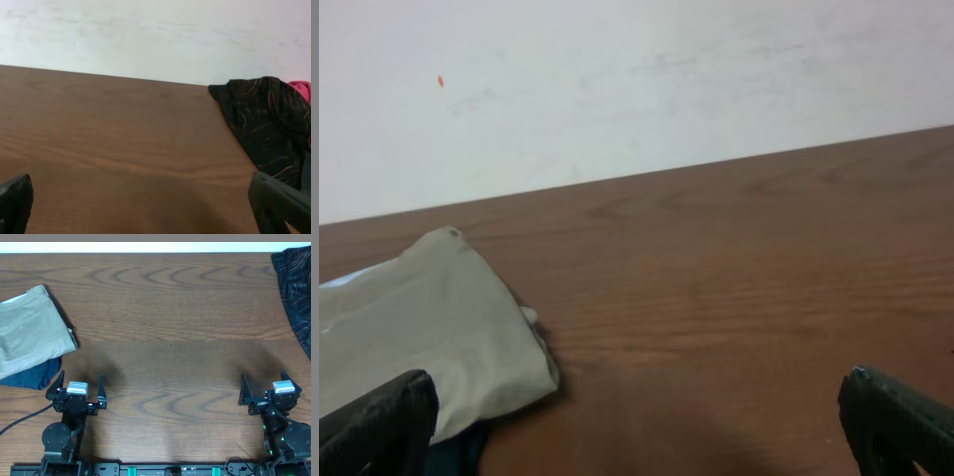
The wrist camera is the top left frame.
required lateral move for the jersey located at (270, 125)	Right
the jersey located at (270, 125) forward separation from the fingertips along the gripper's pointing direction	30.4 cm
